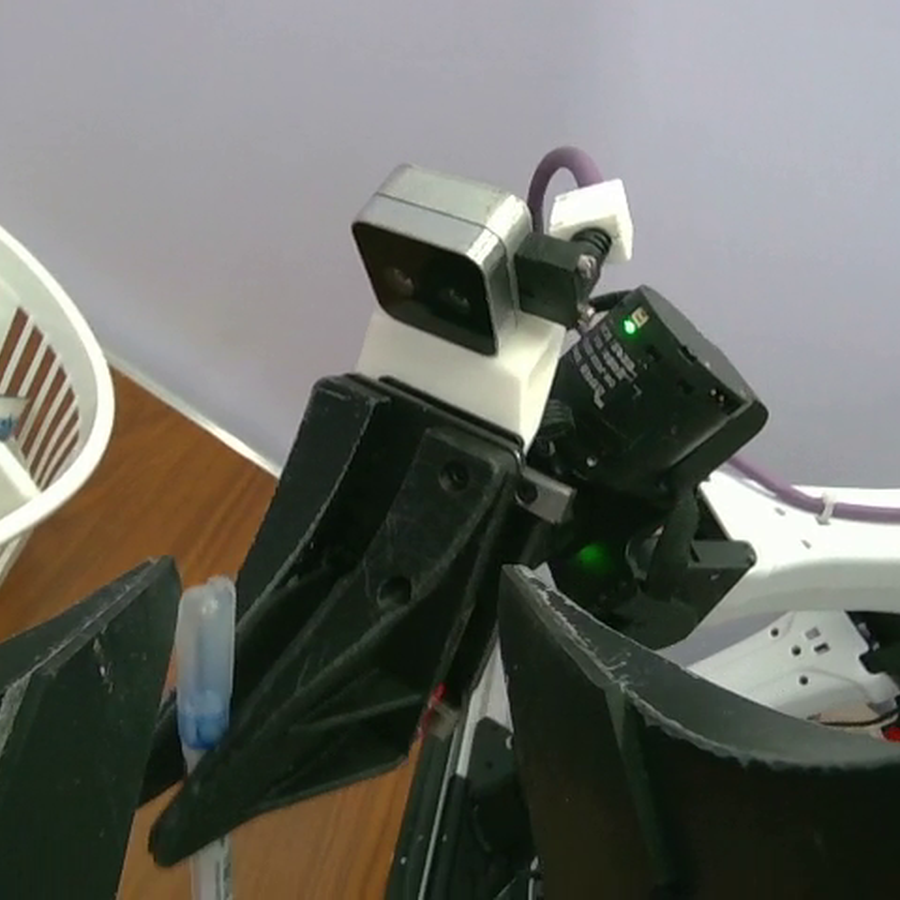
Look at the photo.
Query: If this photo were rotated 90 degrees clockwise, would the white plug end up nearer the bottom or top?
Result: bottom
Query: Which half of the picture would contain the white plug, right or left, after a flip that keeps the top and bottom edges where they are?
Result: left
